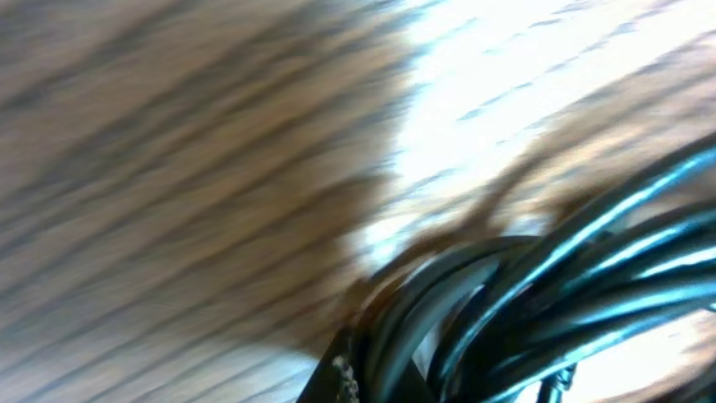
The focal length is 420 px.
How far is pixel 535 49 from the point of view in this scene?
0.079m

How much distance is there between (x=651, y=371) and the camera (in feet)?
0.376

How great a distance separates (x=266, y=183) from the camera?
81mm

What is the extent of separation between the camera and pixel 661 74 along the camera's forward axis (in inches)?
3.33

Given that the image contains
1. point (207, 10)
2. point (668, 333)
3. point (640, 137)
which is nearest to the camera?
point (207, 10)

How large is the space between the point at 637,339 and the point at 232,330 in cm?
10.6

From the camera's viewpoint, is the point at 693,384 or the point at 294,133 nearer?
the point at 294,133

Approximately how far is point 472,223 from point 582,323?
30 millimetres

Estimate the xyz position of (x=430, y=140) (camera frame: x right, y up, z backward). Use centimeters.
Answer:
(1.5, 1.2, -8.2)

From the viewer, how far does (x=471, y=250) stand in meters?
0.091

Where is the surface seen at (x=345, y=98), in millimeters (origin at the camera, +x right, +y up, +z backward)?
(-2, 19, -77)

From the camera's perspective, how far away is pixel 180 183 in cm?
7.8

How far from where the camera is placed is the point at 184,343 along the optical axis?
9.1cm

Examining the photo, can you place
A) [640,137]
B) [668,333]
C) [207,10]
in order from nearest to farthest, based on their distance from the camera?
[207,10], [640,137], [668,333]

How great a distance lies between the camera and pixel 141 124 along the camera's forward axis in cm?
7.4

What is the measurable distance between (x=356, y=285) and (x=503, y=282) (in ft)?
0.103

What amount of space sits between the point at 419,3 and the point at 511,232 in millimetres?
52

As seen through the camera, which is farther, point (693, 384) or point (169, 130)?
point (693, 384)

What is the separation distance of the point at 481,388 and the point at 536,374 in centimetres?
1.2

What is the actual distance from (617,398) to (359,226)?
9.7 centimetres

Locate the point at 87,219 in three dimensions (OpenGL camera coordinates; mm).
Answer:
(-50, -3, -78)

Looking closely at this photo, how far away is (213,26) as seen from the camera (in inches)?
2.75
